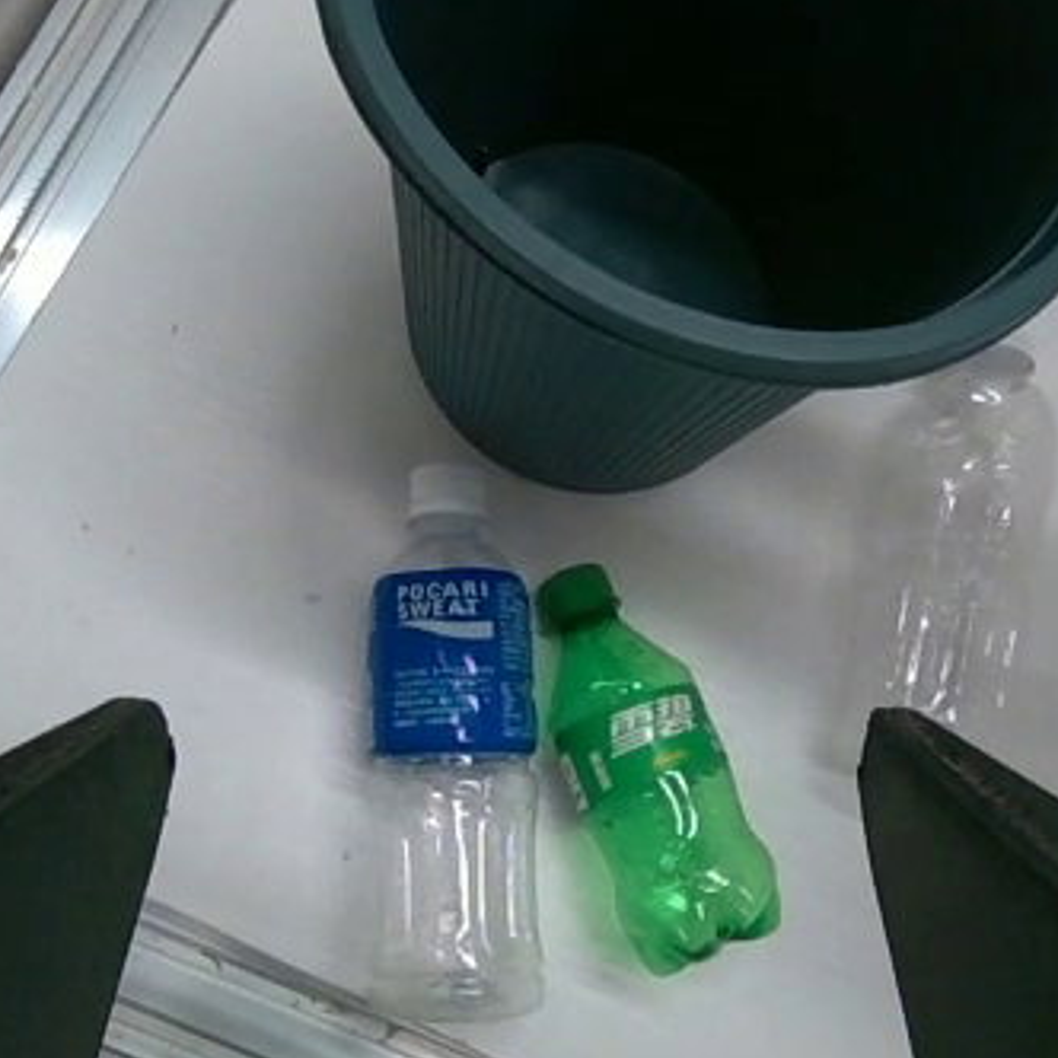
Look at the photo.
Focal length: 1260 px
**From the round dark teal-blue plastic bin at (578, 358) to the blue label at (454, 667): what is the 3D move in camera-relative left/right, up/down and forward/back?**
Left by 43 millimetres, down by 95 millimetres, forward by 98 millimetres

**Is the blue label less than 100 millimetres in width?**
Yes

